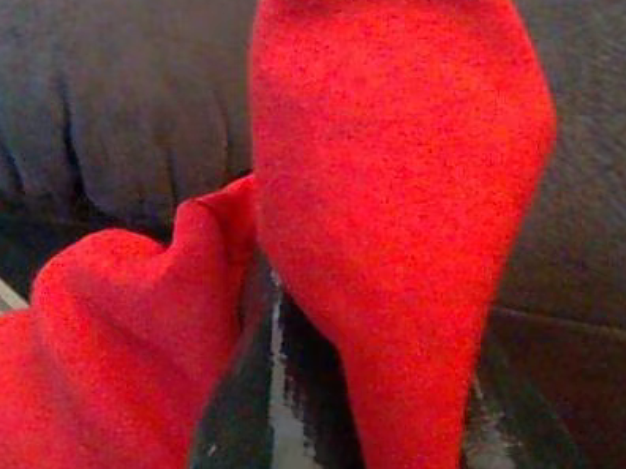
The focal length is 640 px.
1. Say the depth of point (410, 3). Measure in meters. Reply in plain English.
It's roughly 0.068 m from the lens.
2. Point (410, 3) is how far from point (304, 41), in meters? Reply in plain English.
Around 0.012 m, point to point.
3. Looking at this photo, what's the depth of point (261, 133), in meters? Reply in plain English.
About 0.068 m.
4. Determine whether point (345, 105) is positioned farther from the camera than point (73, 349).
no
